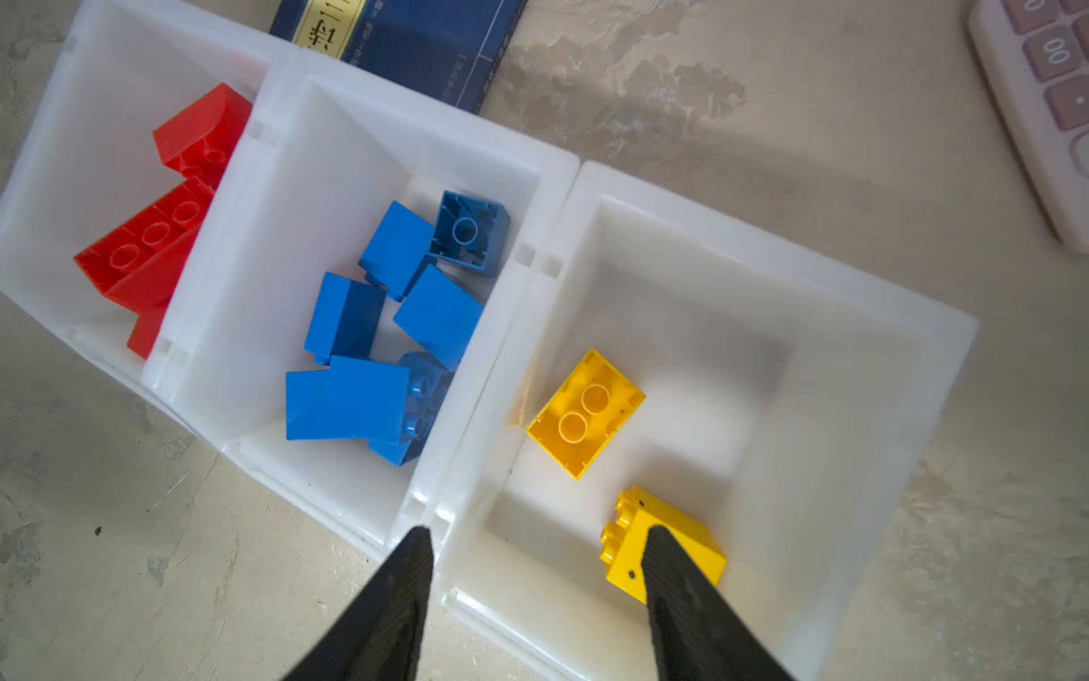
Ranked by vertical place in the image, with rank 1 nearest the top edge, which of the yellow brick at (595, 400) or the small blue lego at (474, 223) has the lower-numbered rank? -> the small blue lego
If the wrist camera were rolled a full turn about its viewing axis before the shot, which side of the blue brick at (395, 259) would the yellow brick at (595, 400) appear on, left or right? -> right
If the small blue lego at (474, 223) were shoved sideways into the red lego at (198, 135), which side of the small blue lego at (474, 223) would take the hit, left or right, as the camera sees it? -> left
For a viewer looking at a mirror reflection of this photo, which item sits on the right-hand side, the small blue lego at (474, 223) or the red lego at (198, 135)? -> the red lego
Putting the blue brick at (395, 259) and the yellow brick at (595, 400) in a lunchbox without changing their sideways order in the image, on which side does the blue brick at (395, 259) end up: right or left? -> left
